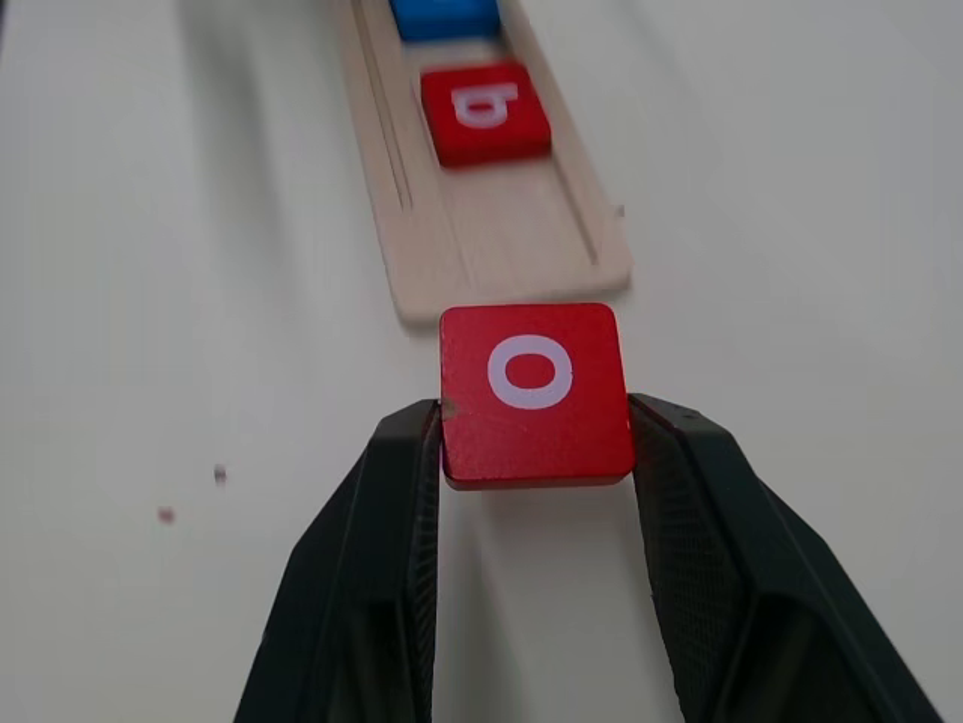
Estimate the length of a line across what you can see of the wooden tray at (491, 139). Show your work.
Actual size ≈ 6.2 cm
Edges: (365, 168), (572, 122)
Size in pixels = √((572 - 365)² + (168 - 122)²) = 212 px
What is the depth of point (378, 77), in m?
0.171
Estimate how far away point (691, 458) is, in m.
0.074
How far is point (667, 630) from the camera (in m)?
0.081
